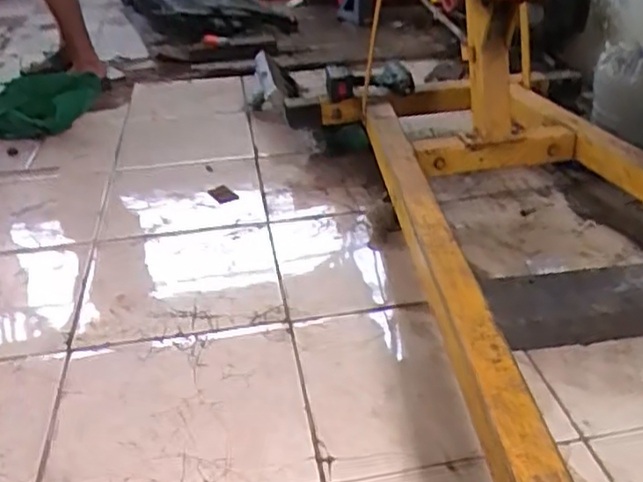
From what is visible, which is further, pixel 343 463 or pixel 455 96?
pixel 455 96

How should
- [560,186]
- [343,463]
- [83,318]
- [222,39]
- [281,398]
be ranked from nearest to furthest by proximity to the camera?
[343,463] → [281,398] → [83,318] → [560,186] → [222,39]

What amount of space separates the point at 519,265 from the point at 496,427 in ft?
2.014

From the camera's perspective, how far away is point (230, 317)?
1297 millimetres

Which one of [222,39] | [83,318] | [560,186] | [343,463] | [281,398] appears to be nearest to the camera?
[343,463]

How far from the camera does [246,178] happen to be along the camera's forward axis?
1823mm

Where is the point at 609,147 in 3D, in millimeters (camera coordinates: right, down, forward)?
(636, -207, 1473)

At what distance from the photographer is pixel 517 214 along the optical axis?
5.136 ft

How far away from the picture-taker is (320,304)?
4.334 feet

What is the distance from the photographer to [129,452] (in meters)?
1.045

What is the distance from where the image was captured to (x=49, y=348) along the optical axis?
4.030 feet

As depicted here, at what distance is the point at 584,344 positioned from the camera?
1.175 meters

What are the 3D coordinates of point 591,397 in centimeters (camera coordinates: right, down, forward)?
(43.8, 25.3, 108.1)

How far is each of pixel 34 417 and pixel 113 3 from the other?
5.120ft

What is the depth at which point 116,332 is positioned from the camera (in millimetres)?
1246

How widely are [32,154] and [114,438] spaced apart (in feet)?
3.237

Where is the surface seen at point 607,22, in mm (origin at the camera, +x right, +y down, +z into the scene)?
(878, -672, 2047)

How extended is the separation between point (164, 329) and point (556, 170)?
98.7cm

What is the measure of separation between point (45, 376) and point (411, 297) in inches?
26.45

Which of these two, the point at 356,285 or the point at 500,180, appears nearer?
the point at 356,285

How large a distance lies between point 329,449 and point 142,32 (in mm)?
1660

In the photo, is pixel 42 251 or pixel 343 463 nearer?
pixel 343 463

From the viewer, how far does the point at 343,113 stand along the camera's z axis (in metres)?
1.727
